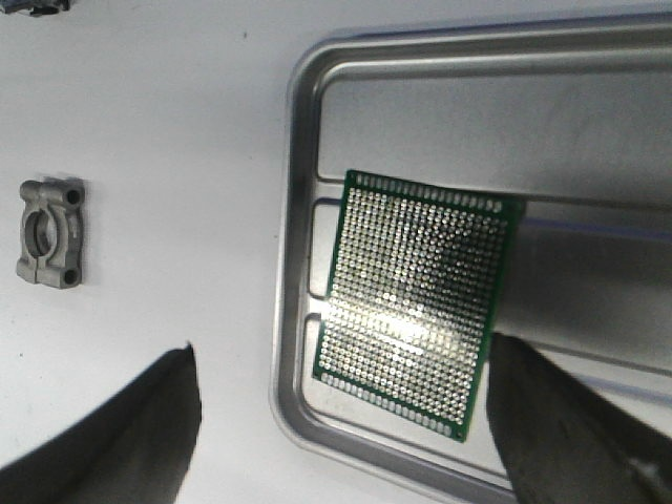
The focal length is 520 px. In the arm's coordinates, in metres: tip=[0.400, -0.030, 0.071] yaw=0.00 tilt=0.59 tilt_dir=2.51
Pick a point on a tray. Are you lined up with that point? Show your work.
Tray: at (549, 114)
Spot straight below the gripper: (433, 330)
Error right in the image ≈ 0.036 m
Error up in the image ≈ 0.066 m
Image right, in the arm's axes = (cos(yaw), sin(yaw)) = (cos(0.00), sin(0.00)) = (1.000, 0.000)
Image up, in the arm's axes = (-sin(yaw), cos(yaw)) = (0.000, 1.000)
Move = error right × image right + error up × image up = 0.036 × (1.000, 0.000) + 0.066 × (0.000, 1.000) = (0.036, 0.066) m
New position = tip + move = (0.400, -0.030) + (0.036, 0.066) = (0.436, 0.036) m
Distance to move = √(0.036² + 0.066²) = 0.075 m
Lined up (within 0.02 m)? 0.075 ≥ 0.02, so no
